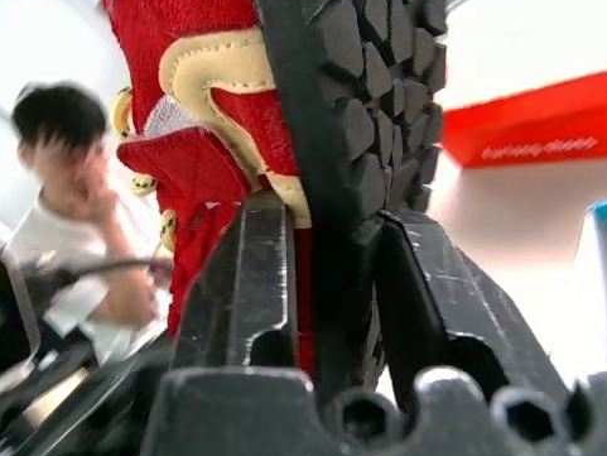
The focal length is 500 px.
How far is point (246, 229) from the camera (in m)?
0.081
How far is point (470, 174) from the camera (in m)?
0.549
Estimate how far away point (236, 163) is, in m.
0.102
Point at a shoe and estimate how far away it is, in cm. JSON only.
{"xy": [278, 13], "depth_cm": 7.6}
